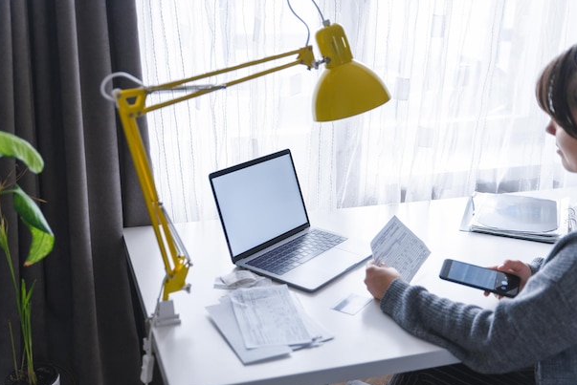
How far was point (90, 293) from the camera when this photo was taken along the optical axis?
163cm

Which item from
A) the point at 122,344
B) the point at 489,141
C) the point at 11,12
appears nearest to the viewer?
the point at 11,12

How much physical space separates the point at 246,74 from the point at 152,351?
0.85m

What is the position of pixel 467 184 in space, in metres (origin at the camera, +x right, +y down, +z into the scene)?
(0.59, -0.03, 2.09)

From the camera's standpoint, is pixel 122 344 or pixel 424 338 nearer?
pixel 424 338

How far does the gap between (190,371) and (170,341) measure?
0.35 ft

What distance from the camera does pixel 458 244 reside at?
162cm

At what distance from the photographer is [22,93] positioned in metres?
1.50

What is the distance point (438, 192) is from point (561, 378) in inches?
39.6

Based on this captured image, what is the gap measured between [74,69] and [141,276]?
52 centimetres

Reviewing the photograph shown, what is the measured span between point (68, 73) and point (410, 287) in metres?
0.93

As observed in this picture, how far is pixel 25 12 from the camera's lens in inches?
58.1

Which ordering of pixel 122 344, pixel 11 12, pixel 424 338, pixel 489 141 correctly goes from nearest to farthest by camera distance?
pixel 424 338 → pixel 11 12 → pixel 122 344 → pixel 489 141

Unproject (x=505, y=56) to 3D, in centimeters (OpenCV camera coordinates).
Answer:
(70, -44, 203)

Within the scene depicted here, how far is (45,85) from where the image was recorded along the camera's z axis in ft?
5.05

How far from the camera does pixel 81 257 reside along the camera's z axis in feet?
5.23

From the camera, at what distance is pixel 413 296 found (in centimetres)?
121

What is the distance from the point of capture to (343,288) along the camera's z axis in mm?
1367

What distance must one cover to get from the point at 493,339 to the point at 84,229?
1.00m

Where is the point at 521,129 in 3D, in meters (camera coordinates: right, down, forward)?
(0.78, -0.21, 2.11)

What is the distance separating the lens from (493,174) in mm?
2124

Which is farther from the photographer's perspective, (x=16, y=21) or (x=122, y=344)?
(x=122, y=344)

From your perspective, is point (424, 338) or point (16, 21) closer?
point (424, 338)
